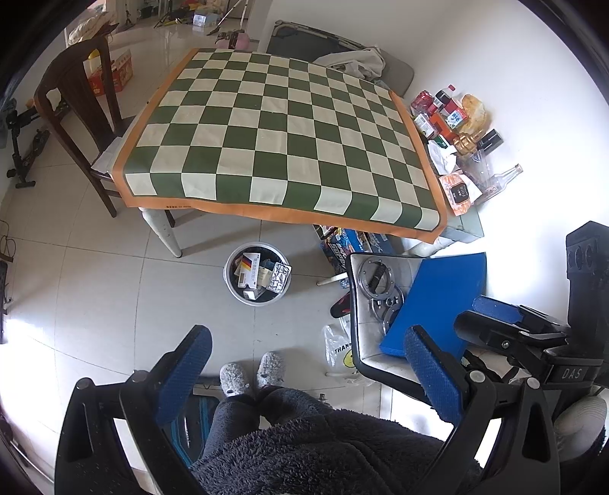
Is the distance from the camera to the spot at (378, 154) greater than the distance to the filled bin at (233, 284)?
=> No
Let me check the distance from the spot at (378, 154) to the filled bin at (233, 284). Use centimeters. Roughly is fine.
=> 66 centimeters
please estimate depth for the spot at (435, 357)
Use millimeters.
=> 81 millimeters
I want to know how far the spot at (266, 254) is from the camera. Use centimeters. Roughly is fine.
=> 95 centimeters
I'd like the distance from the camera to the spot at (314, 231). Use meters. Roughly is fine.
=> 1.32 meters
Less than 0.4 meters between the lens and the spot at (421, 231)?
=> No
